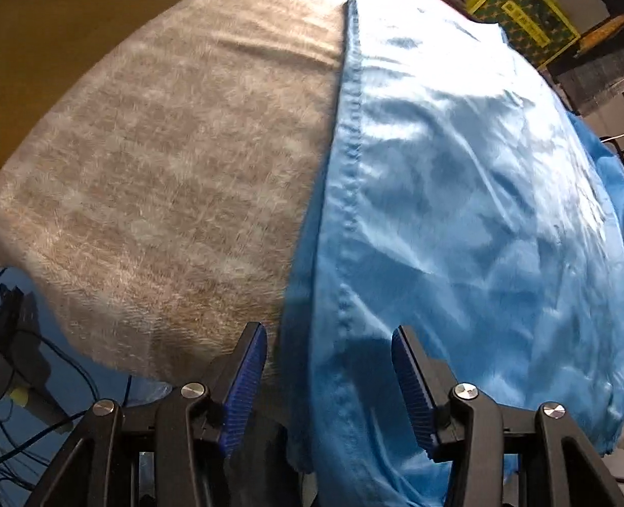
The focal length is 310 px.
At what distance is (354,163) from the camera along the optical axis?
165mm

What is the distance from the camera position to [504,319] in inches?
6.55

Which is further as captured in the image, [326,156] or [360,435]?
[326,156]

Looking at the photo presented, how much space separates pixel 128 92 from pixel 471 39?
474 millimetres

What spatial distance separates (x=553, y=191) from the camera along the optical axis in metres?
0.262

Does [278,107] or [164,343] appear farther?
[278,107]

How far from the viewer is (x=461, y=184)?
189 millimetres

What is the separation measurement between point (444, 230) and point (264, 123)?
0.121 meters

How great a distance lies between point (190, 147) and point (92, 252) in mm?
67

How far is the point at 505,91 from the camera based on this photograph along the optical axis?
30.0 cm

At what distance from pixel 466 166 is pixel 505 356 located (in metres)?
0.131

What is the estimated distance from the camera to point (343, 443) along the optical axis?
110 mm

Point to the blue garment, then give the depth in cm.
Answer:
[478, 216], 18.6 cm

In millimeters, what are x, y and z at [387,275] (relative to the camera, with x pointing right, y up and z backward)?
(37, -11, -149)

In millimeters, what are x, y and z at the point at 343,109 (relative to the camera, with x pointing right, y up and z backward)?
(18, 87, -172)

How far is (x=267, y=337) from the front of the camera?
123 millimetres

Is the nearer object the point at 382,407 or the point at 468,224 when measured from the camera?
the point at 382,407

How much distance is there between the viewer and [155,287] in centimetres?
11.1
